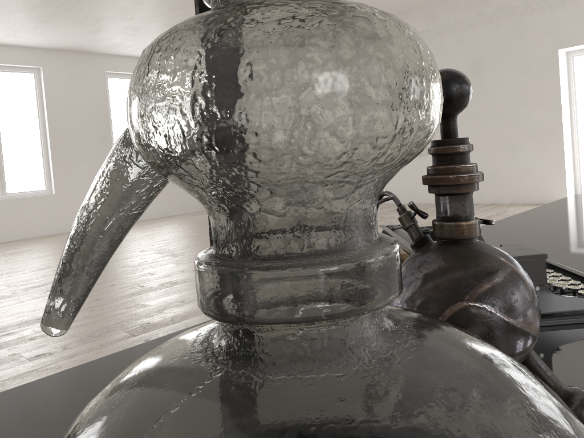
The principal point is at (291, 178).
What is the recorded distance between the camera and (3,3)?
754 cm

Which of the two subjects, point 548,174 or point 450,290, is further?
point 548,174

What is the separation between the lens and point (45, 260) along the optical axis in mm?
7114

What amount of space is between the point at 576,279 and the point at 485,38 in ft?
30.8

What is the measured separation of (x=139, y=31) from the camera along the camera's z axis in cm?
964

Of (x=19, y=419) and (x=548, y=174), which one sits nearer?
(x=19, y=419)

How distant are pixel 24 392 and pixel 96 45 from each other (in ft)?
35.9

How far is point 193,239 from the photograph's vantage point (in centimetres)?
794

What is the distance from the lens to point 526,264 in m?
0.68

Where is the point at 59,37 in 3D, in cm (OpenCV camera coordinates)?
(-446, -269, 965)

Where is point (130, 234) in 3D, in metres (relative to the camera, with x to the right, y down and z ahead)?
(-2.96, 1.03, 9.26)

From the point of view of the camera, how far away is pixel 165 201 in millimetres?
12273

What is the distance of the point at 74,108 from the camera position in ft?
35.4

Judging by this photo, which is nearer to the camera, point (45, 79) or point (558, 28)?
point (558, 28)

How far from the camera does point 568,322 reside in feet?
2.19

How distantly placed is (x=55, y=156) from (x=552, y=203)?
10.4 meters

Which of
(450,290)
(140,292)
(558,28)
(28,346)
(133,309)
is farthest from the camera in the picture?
(558,28)

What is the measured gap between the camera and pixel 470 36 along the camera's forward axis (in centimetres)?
945

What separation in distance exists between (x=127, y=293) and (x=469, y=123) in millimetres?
7237

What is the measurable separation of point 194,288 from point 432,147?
4.58 metres

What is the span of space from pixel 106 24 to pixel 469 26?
666 cm

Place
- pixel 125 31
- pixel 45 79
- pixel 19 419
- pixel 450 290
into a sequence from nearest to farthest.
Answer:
1. pixel 450 290
2. pixel 19 419
3. pixel 125 31
4. pixel 45 79

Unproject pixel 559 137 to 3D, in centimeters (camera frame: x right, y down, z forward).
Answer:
(451, -69, 852)
